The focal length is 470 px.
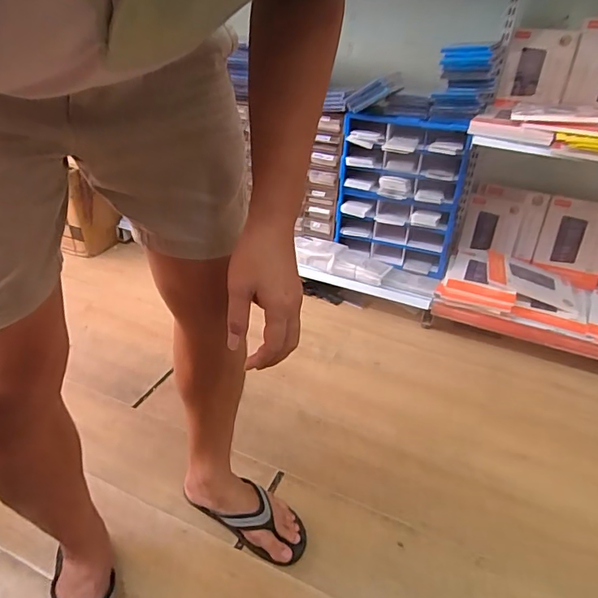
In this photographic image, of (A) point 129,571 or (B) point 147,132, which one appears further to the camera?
(A) point 129,571

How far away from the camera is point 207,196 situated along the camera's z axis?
590 millimetres

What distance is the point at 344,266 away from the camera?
59.43 inches

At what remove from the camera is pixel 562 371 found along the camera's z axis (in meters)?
1.310

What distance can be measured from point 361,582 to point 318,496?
7.28 inches

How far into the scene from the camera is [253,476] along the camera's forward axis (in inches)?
40.48

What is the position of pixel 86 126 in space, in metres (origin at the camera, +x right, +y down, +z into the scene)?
(-0.219, -0.178, 0.487)

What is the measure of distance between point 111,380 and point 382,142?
0.990 m

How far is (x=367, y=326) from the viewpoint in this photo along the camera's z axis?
1.532 meters

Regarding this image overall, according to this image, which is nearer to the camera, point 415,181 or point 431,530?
point 431,530

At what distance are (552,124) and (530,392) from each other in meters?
0.675

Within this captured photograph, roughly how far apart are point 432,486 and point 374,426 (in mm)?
204

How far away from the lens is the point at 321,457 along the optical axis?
107.2 cm

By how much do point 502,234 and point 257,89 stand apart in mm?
1277

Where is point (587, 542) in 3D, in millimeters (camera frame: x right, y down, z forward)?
(564, 475, 923)

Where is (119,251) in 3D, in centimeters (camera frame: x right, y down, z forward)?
(-68.3, -18.1, 180.5)

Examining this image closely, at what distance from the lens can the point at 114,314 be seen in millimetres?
1423

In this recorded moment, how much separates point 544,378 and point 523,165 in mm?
681

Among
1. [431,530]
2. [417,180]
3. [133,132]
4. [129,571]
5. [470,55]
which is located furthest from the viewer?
[417,180]

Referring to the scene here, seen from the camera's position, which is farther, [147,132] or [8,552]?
[8,552]

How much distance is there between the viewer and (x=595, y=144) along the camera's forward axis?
1087 mm

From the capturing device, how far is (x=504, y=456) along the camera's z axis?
42.01 inches

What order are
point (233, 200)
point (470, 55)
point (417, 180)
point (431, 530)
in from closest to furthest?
point (233, 200)
point (431, 530)
point (470, 55)
point (417, 180)
